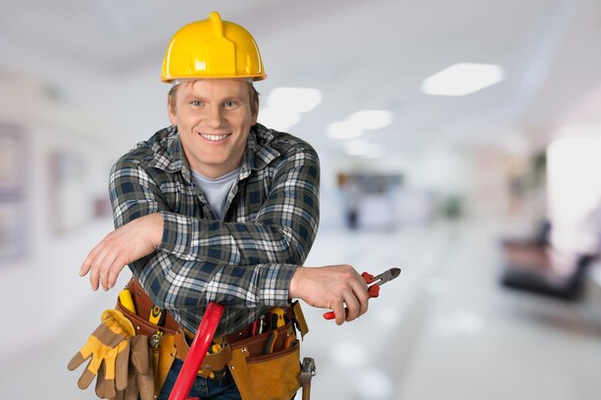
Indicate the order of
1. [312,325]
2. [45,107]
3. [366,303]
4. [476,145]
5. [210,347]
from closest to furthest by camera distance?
[366,303] → [210,347] → [45,107] → [312,325] → [476,145]

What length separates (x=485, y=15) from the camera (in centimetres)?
426

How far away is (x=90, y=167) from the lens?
476cm

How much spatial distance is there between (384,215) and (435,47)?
9966 mm

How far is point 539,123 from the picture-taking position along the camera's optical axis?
31.7 feet

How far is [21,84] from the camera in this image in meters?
4.10

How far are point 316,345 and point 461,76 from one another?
440cm

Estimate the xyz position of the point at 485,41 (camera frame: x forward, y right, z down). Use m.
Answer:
(5.46, 1.85, -1.58)

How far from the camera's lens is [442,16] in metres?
3.87

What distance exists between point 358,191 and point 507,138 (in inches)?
174

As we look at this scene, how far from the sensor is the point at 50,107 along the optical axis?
4.30 meters

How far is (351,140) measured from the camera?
44.1 ft

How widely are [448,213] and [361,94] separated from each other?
42.5ft

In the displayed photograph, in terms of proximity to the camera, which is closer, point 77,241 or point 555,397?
point 555,397

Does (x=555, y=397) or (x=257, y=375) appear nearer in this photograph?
(x=257, y=375)

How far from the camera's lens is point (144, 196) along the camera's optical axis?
3.93 ft

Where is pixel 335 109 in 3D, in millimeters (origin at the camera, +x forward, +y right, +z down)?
(8455, 547, -1405)

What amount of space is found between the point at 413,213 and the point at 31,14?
14.9 meters

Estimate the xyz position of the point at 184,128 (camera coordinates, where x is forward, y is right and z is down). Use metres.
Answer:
(1.23, -0.26, -0.16)

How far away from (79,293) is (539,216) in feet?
36.9

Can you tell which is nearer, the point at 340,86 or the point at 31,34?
the point at 31,34

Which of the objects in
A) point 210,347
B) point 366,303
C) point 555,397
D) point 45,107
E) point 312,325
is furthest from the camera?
point 312,325

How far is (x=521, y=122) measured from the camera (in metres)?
9.93
